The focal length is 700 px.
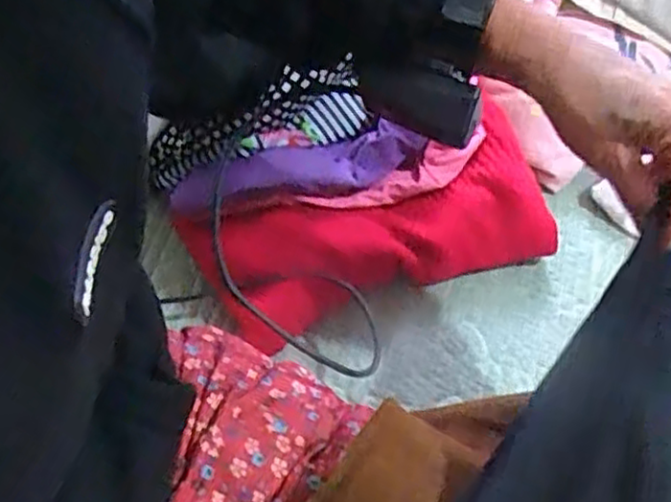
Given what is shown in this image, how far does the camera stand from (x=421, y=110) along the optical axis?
389mm

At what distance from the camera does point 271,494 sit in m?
0.404

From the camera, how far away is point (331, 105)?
575 mm

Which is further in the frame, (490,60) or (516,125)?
(516,125)

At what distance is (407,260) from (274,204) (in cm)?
11.8

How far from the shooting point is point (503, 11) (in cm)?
37.3

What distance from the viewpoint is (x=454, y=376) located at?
562 mm

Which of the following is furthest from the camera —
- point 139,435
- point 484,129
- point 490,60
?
point 484,129

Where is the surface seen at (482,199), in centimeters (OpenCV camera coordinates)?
(12.4, -4.3, 59.3)

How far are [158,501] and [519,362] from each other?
33.2cm

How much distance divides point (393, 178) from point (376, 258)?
7.4 cm

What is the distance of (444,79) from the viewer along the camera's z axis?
0.388m

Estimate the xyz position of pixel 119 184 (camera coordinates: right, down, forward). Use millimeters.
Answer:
(-71, -22, 231)

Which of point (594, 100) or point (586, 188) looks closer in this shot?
point (594, 100)

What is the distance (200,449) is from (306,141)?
288mm

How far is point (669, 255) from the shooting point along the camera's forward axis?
397 mm

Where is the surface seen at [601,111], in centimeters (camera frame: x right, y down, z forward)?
(13.8, -7.2, 36.4)

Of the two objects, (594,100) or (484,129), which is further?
(484,129)

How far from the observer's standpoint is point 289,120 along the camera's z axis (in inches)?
23.50

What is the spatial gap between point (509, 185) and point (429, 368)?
169 mm

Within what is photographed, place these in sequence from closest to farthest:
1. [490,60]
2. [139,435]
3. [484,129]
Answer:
1. [139,435]
2. [490,60]
3. [484,129]

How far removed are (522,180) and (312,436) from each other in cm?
29.9

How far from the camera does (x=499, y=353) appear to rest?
578 mm
